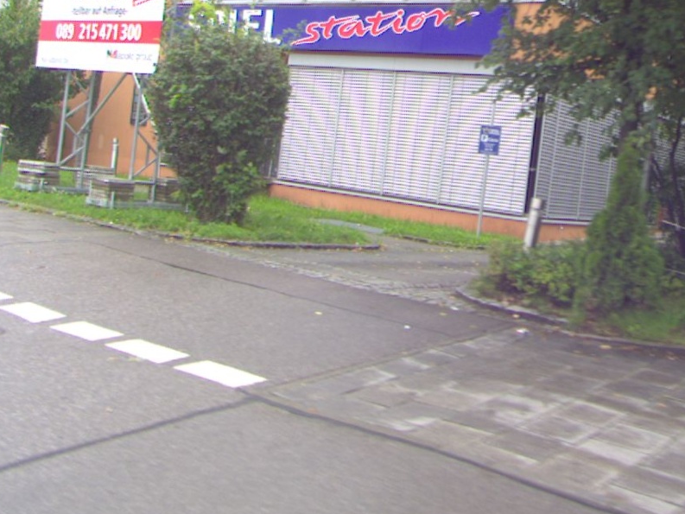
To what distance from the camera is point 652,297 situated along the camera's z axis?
6.65m

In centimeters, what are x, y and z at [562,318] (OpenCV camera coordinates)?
(188, 52, 715)

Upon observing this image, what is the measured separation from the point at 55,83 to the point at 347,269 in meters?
16.7

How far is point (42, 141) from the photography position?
24.8m

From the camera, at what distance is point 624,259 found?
6782 millimetres

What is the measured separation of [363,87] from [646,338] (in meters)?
13.8

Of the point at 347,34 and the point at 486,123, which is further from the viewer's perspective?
the point at 347,34

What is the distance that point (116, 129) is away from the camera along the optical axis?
25661 mm

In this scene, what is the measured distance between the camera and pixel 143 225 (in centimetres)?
1104

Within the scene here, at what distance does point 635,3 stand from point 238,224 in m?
6.10

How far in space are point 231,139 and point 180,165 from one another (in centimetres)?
76

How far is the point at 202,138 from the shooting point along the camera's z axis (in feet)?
37.3

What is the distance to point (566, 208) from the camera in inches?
693

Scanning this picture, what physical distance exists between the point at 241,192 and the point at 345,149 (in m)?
8.90

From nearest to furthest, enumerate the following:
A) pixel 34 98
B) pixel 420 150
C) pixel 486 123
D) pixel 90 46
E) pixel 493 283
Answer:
1. pixel 493 283
2. pixel 90 46
3. pixel 486 123
4. pixel 420 150
5. pixel 34 98

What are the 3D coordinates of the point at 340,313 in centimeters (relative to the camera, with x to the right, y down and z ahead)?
(1, 44, 722)

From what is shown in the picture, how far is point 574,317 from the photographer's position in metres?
7.05

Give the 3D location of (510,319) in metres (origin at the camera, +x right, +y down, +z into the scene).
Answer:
(1.45, 0.52, 7.28)

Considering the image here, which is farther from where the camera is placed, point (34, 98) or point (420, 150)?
point (34, 98)

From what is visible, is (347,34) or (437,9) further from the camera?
(347,34)

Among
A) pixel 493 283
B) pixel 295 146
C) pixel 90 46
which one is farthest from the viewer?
pixel 295 146

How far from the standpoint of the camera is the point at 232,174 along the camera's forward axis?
11.3 meters

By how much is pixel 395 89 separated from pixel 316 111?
2.38 m
